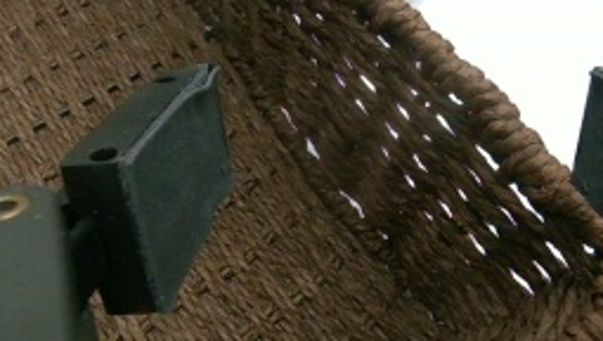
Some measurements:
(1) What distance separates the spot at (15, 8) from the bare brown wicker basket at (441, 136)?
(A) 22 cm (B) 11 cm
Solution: (A)
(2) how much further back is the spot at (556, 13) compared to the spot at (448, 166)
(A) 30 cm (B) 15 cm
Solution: (B)
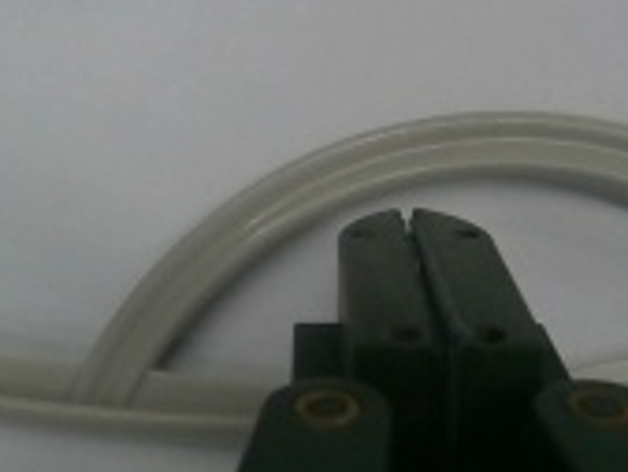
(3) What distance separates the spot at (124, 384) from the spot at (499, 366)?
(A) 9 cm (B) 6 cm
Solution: (B)
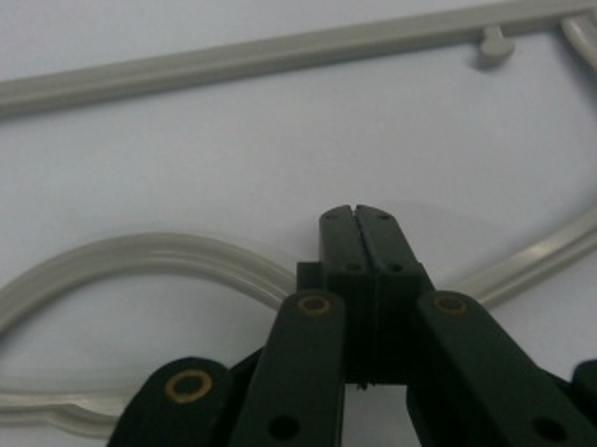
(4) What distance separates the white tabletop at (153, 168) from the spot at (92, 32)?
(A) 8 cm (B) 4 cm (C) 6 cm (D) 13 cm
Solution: (C)
